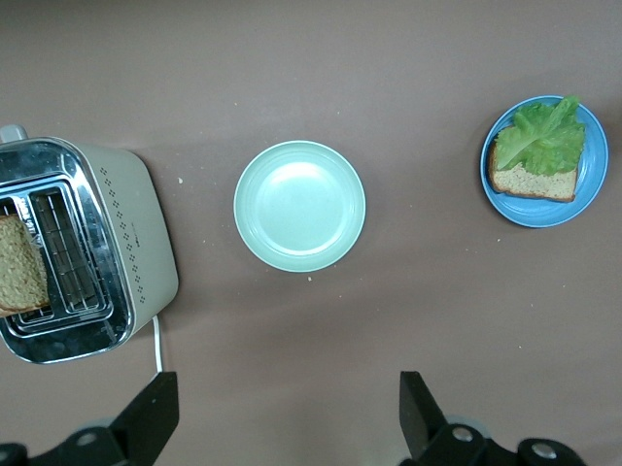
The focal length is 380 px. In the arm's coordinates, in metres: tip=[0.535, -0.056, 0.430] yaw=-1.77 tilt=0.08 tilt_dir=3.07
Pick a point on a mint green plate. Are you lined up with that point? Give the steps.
Mint green plate: pixel (298, 204)
Going straight down, the gripper lands at: (304, 230)
Offset right in the image ≈ -0.008 m
Offset up in the image ≈ 0.040 m
Image right, in the arm's axes = (cos(yaw), sin(yaw)) = (cos(-1.77), sin(-1.77)) = (-0.198, -0.980)
Image up, in the arm's axes = (-sin(yaw), cos(yaw)) = (0.980, -0.198)
Move = offset right × image right + offset up × image up = -0.008 × (-0.198, -0.980) + 0.040 × (0.980, -0.198) = (0.041, 0.000) m
Target = tip + move = (0.535, -0.056) + (0.041, 0.000) = (0.576, -0.056) m
Length of the move = √(0.041² + 0.000²) = 0.041 m
Lined up (within 0.02 m)? 0.041 ≥ 0.02, so no
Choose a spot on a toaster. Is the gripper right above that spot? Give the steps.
Toaster: pixel (85, 199)
Going straight down, the gripper lands at: (304, 230)
Offset right in the image ≈ -0.233 m
Offset up in the image ≈ 0.064 m
Image right, in the arm's axes = (cos(yaw), sin(yaw)) = (cos(-1.77), sin(-1.77)) = (-0.198, -0.980)
Image up, in the arm's axes = (-sin(yaw), cos(yaw)) = (0.980, -0.198)
Move = offset right × image right + offset up × image up = -0.233 × (-0.198, -0.980) + 0.064 × (0.980, -0.198) = (0.109, 0.216) m
Target = tip + move = (0.535, -0.056) + (0.109, 0.216) = (0.644, 0.160) m
Length of the move = √(0.109² + 0.216²) = 0.242 m
Lined up (within 0.02 m)? 0.242 ≥ 0.02, so no
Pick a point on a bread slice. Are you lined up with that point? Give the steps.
Bread slice: pixel (22, 269)
Going straight down, the gripper lands at: (304, 230)
Offset right in the image ≈ -0.307 m
Offset up in the image ≈ -0.011 m
Image right, in the arm's axes = (cos(yaw), sin(yaw)) = (cos(-1.77), sin(-1.77)) = (-0.198, -0.980)
Image up, in the arm's axes = (-sin(yaw), cos(yaw)) = (0.980, -0.198)
Move = offset right × image right + offset up × image up = -0.307 × (-0.198, -0.980) + (-0.011) × (0.980, -0.198) = (0.050, 0.303) m
Target = tip + move = (0.535, -0.056) + (0.050, 0.303) = (0.585, 0.247) m
Length of the move = √(0.050² + 0.303²) = 0.307 m
Lined up (within 0.02 m)? 0.307 ≥ 0.02, so no
